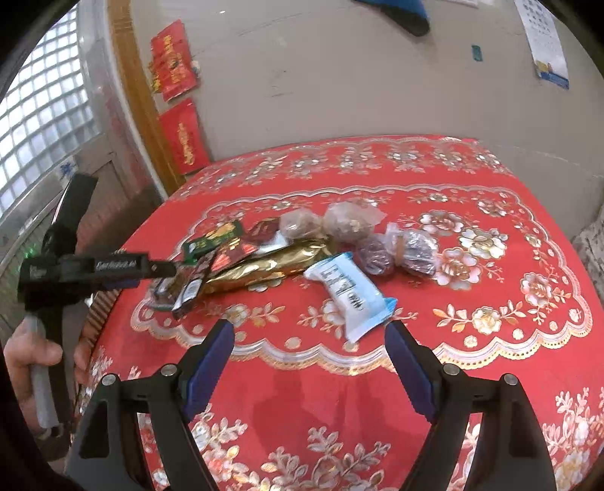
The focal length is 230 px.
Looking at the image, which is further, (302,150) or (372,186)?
(302,150)

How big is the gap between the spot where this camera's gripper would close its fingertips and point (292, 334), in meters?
0.07

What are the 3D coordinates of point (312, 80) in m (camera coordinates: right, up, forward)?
(0.012, 0.478, 0.483)

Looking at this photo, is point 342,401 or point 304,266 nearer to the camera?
point 342,401

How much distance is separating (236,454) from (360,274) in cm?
17.9

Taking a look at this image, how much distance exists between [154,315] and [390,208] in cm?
33.9

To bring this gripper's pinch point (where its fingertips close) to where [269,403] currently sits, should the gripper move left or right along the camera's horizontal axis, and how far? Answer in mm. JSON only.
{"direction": "left", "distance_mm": 30}

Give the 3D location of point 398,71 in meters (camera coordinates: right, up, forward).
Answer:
(0.231, 0.481, 0.415)

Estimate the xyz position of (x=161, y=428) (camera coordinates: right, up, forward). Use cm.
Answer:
(-4.2, -4.8, 4.4)

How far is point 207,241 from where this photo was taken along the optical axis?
306mm

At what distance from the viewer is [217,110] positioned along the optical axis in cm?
57.9

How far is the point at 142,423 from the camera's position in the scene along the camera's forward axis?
138mm

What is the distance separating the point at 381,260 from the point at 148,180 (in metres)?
0.85

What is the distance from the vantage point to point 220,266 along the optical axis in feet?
0.75

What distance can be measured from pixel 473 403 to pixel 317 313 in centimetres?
15.8

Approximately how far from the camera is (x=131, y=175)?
591mm

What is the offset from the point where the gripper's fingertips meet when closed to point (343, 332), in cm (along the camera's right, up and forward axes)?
(2.8, -2.3, 5.6)

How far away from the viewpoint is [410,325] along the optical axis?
0.17 metres

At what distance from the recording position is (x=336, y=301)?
7.49 inches

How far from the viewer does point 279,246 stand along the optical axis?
0.26 m

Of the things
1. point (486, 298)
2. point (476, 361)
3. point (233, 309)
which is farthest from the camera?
point (233, 309)

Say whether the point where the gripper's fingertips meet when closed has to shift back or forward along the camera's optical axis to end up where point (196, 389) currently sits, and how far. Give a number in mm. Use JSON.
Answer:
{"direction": "back", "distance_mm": 63}

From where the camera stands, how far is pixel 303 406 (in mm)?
145

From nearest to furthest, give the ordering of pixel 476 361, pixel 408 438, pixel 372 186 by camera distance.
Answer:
pixel 408 438, pixel 476 361, pixel 372 186

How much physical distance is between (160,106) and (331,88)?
60.5cm

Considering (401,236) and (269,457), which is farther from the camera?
(401,236)

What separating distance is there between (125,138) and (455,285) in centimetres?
94.8
